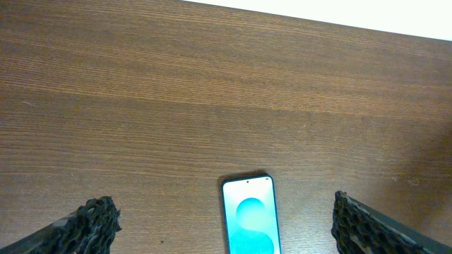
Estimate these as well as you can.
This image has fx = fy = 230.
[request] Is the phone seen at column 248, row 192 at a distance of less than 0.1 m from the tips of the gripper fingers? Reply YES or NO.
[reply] NO
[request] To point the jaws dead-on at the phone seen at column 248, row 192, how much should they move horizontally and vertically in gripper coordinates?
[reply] 0.032 m to the right, 0.156 m down
